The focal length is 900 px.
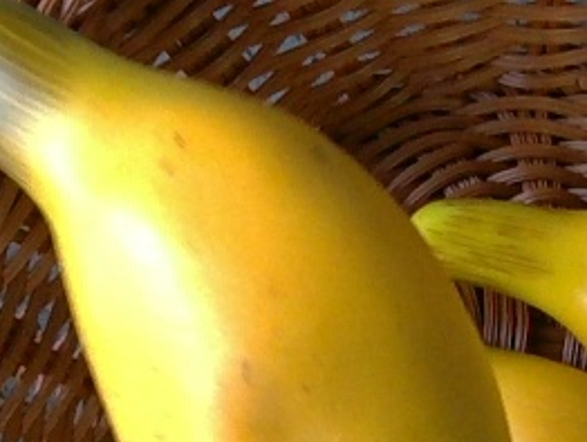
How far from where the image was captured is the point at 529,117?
186mm

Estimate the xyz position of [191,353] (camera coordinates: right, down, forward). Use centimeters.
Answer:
(-0.9, 1.2, 8.0)

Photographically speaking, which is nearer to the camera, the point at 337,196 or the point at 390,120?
the point at 337,196

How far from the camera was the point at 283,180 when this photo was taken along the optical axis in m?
0.086

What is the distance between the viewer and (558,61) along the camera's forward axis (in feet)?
0.593

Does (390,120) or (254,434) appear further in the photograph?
(390,120)

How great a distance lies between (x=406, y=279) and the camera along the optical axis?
85mm

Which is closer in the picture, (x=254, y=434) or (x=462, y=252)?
(x=254, y=434)

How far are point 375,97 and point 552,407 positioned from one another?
74mm

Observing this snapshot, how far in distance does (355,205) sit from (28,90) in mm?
36

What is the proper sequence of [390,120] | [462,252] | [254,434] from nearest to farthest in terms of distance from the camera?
[254,434] → [462,252] → [390,120]

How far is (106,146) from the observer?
0.291 feet

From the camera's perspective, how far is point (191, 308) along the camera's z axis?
0.265ft

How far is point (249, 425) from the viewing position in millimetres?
77

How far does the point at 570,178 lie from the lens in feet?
0.595

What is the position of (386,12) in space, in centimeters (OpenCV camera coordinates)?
(1.7, -3.8, 17.2)

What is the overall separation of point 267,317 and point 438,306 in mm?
18

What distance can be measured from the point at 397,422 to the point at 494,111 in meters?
0.121

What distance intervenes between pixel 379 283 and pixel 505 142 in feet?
0.366

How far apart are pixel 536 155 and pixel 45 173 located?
0.383 ft

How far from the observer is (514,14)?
174mm

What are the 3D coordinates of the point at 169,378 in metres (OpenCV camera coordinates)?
(-0.011, 0.014, 0.081)

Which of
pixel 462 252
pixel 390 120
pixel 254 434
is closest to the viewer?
pixel 254 434
